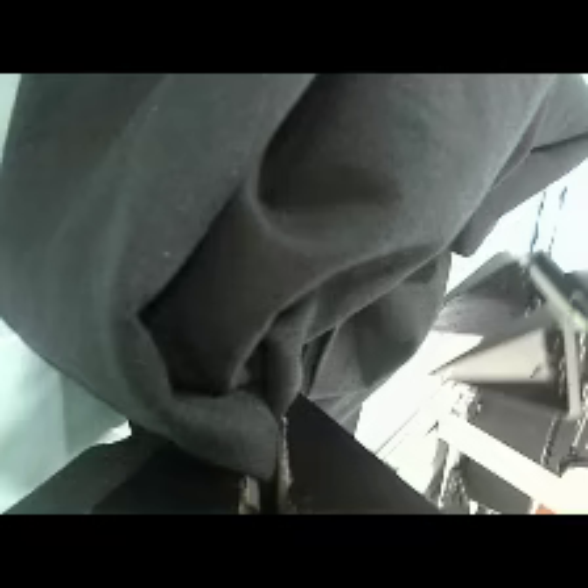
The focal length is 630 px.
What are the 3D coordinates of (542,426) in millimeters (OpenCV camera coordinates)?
(233, 106, 547)

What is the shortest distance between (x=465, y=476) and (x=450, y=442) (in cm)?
8.1

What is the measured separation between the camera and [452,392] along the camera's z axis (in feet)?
1.78

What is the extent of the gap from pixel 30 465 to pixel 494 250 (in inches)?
17.48

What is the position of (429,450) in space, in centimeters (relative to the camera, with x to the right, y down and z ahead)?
(13.4, 12.6, 54.3)

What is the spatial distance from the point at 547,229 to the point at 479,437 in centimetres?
27.5

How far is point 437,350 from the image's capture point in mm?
486

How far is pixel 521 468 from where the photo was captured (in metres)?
0.50

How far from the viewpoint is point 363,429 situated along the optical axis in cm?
41.1

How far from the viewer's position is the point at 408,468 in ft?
1.67

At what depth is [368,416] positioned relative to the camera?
0.41 metres

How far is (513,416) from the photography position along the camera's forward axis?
22.17 inches

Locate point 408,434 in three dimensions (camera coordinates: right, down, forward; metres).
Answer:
(0.103, 0.100, 0.485)

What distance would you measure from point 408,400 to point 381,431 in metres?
0.04

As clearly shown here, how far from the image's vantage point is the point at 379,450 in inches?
17.57

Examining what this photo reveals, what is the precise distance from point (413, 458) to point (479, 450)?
0.05m

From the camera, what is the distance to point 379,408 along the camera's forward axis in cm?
42.3
